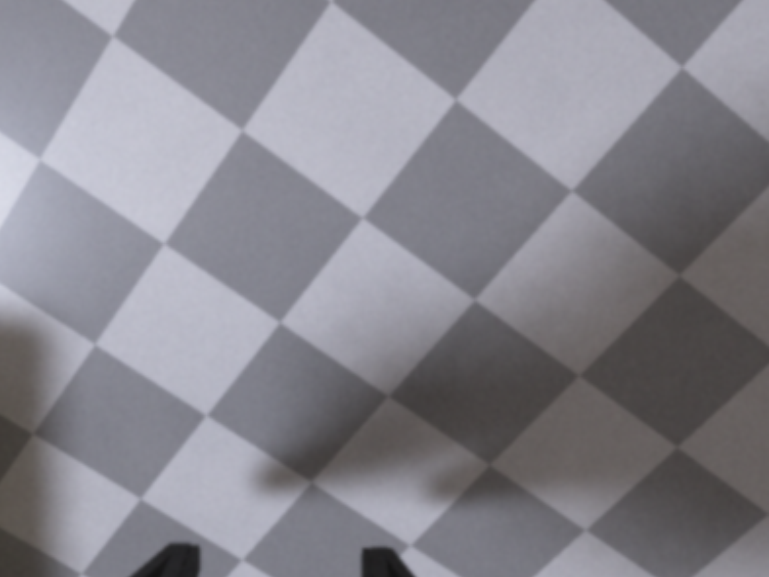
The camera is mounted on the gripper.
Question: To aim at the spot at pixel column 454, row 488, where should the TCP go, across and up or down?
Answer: Move 3.5 cm right and 0.5 cm up.

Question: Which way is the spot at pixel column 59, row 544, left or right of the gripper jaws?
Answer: Left.

